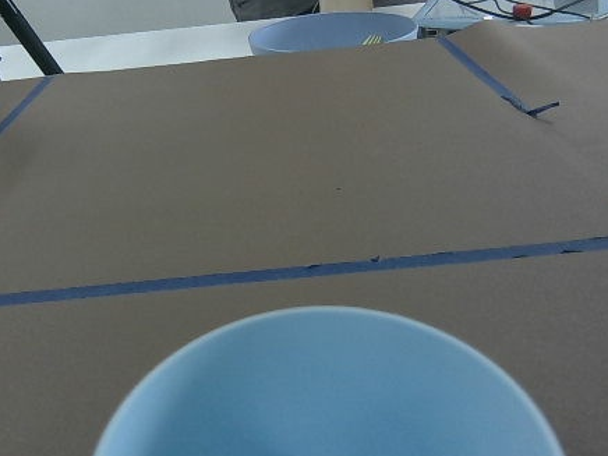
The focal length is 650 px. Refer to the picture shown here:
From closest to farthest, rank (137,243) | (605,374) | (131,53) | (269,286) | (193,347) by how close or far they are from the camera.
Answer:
1. (193,347)
2. (605,374)
3. (269,286)
4. (137,243)
5. (131,53)

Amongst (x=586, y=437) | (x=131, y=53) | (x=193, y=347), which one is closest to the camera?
(x=193, y=347)

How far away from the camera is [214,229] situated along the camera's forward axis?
13.73 inches

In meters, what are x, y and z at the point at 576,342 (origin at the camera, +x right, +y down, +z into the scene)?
(0.104, 0.043, 0.257)

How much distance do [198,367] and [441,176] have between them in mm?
248

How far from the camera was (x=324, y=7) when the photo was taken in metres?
1.21

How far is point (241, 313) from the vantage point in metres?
0.28

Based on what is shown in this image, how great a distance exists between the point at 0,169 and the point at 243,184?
0.601ft

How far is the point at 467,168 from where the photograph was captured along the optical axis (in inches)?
15.49

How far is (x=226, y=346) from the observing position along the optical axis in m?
0.17

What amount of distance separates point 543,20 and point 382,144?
663 millimetres

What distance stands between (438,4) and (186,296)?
972 mm

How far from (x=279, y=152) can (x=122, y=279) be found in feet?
0.52

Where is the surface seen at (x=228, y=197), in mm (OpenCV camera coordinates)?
(-45, -18, 380)

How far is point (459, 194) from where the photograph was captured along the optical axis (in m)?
0.36

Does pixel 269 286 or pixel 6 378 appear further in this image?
pixel 269 286

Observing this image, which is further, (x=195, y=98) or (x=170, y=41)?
(x=170, y=41)

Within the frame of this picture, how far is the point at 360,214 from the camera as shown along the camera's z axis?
353 millimetres

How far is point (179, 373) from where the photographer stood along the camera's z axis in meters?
0.17

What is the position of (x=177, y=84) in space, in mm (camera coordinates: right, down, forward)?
(-116, -132, 586)

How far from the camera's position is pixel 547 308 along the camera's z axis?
0.28m

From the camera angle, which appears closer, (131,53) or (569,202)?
(569,202)

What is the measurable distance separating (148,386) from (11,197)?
0.29 meters
